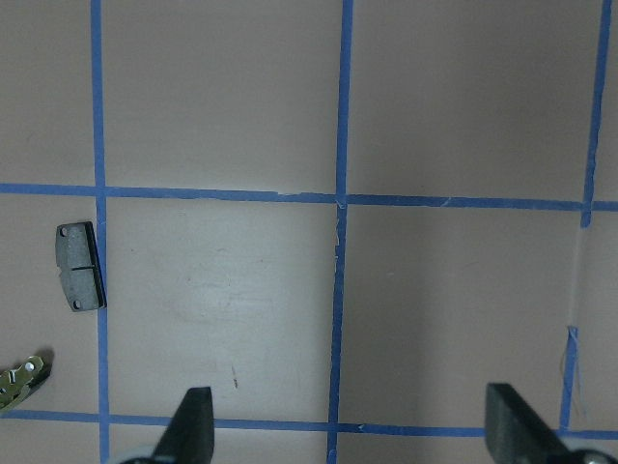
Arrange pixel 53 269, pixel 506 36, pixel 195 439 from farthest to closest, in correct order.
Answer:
pixel 53 269 → pixel 506 36 → pixel 195 439

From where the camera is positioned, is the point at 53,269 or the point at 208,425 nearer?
the point at 208,425

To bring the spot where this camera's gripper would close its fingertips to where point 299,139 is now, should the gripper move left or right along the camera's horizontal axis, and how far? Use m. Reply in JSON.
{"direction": "left", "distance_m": 0.024}

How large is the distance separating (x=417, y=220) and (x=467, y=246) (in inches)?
2.22

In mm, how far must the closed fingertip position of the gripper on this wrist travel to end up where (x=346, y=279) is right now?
293

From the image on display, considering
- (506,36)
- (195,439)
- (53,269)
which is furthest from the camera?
(53,269)

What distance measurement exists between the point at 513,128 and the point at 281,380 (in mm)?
342

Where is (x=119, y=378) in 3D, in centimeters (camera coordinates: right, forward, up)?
(-20.1, 46.7, -15.1)

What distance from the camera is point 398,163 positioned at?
43.8 centimetres

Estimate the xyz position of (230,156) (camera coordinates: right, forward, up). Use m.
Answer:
(-0.080, 0.439, 0.076)

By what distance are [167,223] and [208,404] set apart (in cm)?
33.4

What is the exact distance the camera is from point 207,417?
0.14 m

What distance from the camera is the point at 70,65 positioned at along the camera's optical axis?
0.43m

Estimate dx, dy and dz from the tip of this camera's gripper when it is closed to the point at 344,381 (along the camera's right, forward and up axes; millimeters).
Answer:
(21, 304, -95)

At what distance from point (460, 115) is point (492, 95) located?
36 mm

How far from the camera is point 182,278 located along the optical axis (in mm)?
454

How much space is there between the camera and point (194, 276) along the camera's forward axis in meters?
0.45

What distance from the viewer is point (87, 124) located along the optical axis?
0.44m

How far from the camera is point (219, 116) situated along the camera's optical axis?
17.14 inches

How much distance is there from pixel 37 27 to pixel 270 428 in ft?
1.51

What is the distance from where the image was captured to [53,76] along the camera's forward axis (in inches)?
17.05

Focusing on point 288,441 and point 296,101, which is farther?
point 288,441

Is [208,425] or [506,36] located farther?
[506,36]

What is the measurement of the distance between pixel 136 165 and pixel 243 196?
0.11 m

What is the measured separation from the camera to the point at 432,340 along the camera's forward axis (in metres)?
0.46

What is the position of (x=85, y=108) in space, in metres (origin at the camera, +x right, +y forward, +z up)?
(-0.220, 0.436, 0.122)

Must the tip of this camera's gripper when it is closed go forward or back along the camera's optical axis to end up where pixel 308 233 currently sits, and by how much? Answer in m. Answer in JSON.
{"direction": "forward", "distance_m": 0.287}
